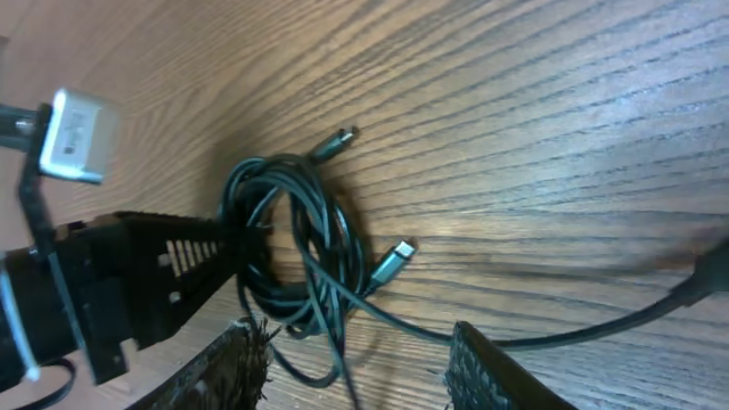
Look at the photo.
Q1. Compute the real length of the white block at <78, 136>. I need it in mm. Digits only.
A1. 41

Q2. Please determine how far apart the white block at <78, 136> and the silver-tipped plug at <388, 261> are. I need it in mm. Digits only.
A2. 159

